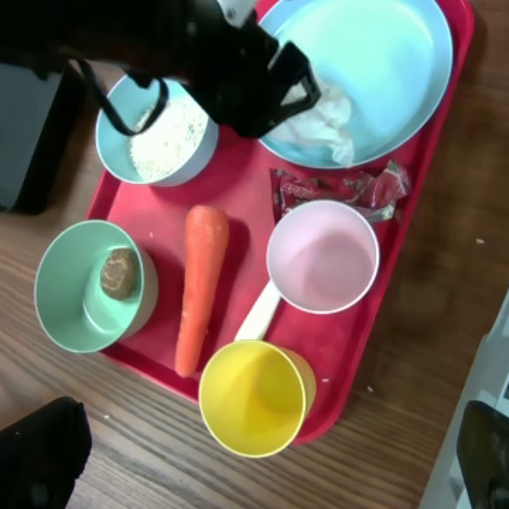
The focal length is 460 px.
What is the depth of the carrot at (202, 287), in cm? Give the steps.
Real size: about 13.7 cm
Opposite edges: (196, 365), (209, 207)
Size in the image = sqrt((209 - 196)^2 + (365 - 207)^2) = 159 px
Depth = focal length * real size / size in the image = 460 * 13.7 / 159 = 39.6 cm
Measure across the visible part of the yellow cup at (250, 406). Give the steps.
Real size: about 8.1 cm
Opposite edges: (233, 453), (273, 345)
Size in the image = sqrt((273 - 233)^2 + (453 - 345)^2) = 115 px
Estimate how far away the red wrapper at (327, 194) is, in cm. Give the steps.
Real size: about 11.0 cm
Opposite edges: (273, 199), (408, 189)
Size in the image = sqrt((408 - 273)^2 + (199 - 189)^2) = 135 px
Depth = focal length * real size / size in the image = 460 * 11.0 / 135 = 37.5 cm
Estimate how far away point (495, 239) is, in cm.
35.4
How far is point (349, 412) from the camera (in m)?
0.367
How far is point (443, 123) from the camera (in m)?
0.380
